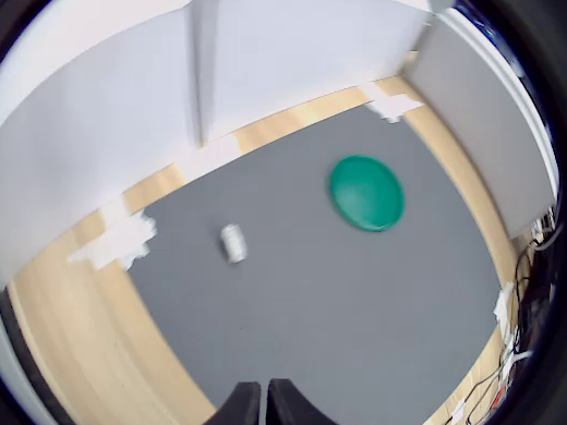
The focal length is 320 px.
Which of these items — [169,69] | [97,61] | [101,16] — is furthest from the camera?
[169,69]

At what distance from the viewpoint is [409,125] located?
0.37 metres

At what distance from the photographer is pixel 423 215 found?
0.32 metres

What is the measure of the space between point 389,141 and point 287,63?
0.17 metres

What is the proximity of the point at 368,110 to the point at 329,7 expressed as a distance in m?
0.19

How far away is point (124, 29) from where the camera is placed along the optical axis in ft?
0.37

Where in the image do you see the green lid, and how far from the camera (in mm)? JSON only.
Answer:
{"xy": [366, 192], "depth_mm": 310}

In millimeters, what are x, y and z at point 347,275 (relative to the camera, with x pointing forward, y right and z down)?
(274, 59, 57)

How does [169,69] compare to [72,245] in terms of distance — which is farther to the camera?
[72,245]

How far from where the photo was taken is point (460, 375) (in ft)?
0.81

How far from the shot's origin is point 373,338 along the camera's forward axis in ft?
0.83

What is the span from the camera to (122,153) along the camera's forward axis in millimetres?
218

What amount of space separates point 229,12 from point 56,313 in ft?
1.01

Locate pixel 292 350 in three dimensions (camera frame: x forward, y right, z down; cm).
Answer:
(24.0, 1.0, 11.7)

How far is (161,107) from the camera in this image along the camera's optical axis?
204mm

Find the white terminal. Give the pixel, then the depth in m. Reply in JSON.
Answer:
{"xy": [233, 244], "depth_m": 0.249}

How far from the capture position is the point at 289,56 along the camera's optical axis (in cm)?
24.4

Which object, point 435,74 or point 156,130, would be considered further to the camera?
point 435,74

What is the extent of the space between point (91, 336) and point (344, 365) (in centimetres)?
23.7
